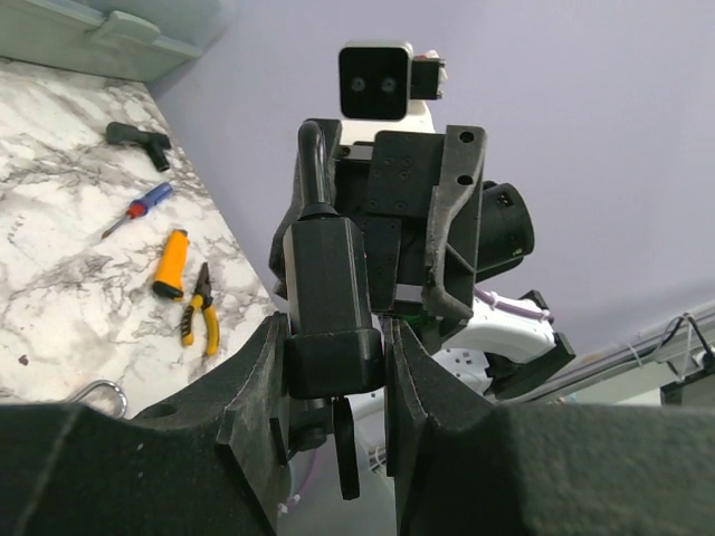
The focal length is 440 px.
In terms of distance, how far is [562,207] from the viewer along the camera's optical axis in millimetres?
716

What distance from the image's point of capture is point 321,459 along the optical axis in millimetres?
706

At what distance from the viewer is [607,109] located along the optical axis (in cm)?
66.8

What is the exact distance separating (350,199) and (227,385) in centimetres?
17.5

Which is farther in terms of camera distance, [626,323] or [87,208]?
[626,323]

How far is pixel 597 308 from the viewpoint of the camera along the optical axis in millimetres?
745

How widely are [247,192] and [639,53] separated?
67.0cm

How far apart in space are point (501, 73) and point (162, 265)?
1.907 feet

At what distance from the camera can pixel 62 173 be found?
0.51 metres

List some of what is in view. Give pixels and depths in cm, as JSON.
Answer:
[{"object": "black padlock", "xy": [326, 262], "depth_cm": 11.6}, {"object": "small screwdriver", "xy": [140, 211], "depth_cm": 57.4}]

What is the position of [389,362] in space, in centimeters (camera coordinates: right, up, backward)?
(0.8, -2.5, -12.3)

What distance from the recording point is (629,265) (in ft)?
2.35

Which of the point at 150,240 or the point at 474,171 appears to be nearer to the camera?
the point at 474,171

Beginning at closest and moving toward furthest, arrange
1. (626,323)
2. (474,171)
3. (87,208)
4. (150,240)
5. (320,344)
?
(320,344)
(474,171)
(87,208)
(150,240)
(626,323)

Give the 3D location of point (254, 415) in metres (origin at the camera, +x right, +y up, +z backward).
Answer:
(-0.022, -0.029, -0.088)

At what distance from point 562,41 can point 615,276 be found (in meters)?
0.38

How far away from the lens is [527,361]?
50.9 cm

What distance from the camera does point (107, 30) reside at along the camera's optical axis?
53.2cm
